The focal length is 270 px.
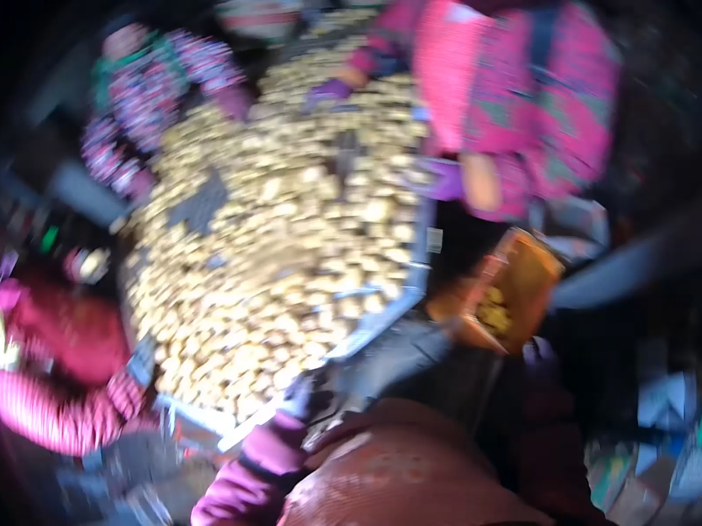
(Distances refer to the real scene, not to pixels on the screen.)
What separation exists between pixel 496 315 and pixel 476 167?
0.692 metres

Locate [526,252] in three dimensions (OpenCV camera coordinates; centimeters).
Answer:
(49.6, -3.5, 65.0)

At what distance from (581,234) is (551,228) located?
12.1 cm

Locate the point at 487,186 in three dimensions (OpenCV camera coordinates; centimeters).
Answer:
(22.4, -13.2, 39.7)

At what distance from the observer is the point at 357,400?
3.706ft

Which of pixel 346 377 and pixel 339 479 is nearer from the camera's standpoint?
pixel 339 479

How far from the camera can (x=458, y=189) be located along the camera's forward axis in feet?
1.409

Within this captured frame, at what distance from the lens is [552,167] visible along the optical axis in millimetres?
333

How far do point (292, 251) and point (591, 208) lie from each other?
944mm

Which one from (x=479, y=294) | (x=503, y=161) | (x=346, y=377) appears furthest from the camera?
(x=346, y=377)

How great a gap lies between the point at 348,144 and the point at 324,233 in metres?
0.259

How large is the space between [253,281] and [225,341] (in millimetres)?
155

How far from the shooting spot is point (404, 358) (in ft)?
3.788

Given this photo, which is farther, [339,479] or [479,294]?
[479,294]

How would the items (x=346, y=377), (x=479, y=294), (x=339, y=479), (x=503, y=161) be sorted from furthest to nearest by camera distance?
(x=346, y=377) > (x=479, y=294) > (x=503, y=161) > (x=339, y=479)

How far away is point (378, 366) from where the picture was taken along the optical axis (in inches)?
45.00

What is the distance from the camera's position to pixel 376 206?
535mm

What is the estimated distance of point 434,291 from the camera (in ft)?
3.754

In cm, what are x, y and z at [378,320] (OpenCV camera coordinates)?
(4.7, 10.1, 46.3)

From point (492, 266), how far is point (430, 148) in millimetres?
333

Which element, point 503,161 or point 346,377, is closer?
point 503,161

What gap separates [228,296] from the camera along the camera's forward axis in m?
0.562

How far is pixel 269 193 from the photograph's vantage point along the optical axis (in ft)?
1.926
